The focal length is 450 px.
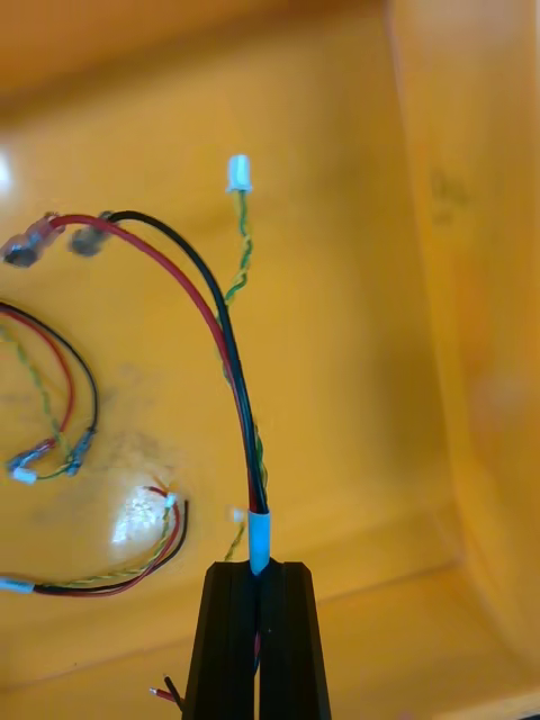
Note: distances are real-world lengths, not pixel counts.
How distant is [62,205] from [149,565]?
0.17 metres

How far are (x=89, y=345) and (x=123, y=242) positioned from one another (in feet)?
0.14

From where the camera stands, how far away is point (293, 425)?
0.20 meters

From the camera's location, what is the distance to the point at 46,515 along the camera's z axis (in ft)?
0.67

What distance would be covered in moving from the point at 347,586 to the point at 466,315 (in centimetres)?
16.5

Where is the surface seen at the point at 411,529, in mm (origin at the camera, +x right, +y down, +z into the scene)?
(78, 88, 229)

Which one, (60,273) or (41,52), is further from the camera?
(60,273)

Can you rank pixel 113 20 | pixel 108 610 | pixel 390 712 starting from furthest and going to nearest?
pixel 108 610 → pixel 390 712 → pixel 113 20

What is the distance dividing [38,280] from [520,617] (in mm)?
244

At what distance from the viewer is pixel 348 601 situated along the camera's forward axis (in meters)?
0.24

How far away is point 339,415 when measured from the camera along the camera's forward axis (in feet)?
0.65

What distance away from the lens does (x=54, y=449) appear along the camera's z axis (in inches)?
7.41

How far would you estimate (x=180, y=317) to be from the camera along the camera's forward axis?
0.17m

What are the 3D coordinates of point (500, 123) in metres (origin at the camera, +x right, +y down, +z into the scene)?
(0.061, -0.061, 0.112)

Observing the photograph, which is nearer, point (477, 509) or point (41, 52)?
point (41, 52)

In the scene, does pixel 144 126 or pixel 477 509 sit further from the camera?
pixel 477 509

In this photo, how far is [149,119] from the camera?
0.474 ft

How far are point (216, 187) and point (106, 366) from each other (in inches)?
3.19

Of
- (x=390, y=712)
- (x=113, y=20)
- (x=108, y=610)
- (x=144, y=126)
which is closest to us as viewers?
(x=113, y=20)

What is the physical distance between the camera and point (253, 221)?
0.16 meters

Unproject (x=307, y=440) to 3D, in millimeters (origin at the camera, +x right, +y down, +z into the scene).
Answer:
(21, 36, 201)

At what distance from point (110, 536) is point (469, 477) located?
6.68 inches

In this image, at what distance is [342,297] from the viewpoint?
0.575ft
